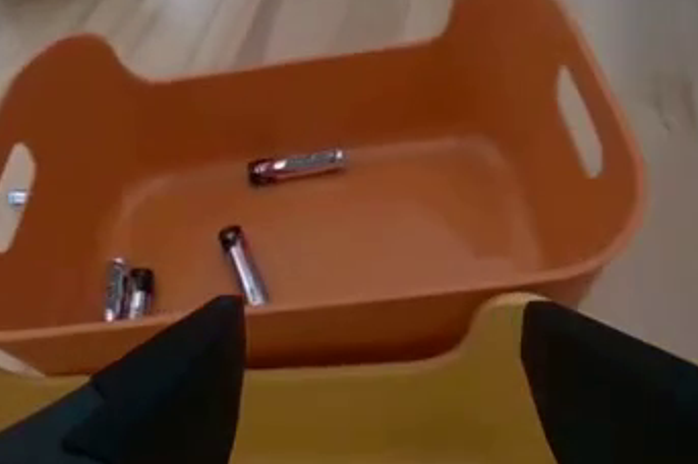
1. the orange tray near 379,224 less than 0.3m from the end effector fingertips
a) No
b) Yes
b
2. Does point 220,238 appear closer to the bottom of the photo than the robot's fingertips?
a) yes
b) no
b
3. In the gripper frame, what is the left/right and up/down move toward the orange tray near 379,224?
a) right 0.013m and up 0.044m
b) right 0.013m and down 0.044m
b
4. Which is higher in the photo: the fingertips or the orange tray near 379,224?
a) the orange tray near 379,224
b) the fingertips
a
